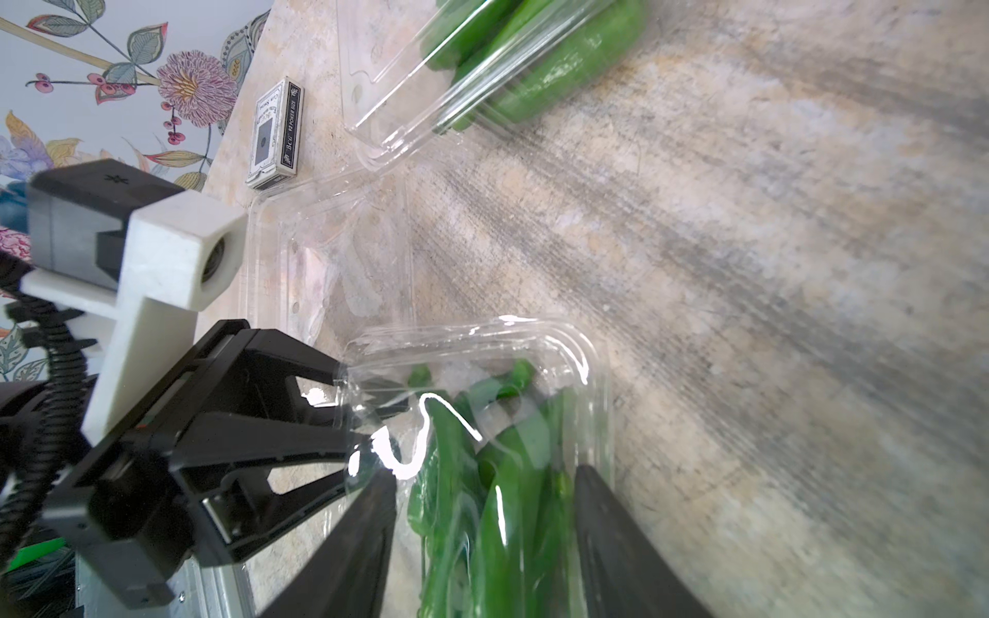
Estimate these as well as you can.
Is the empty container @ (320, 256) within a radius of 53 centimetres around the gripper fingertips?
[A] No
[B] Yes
B

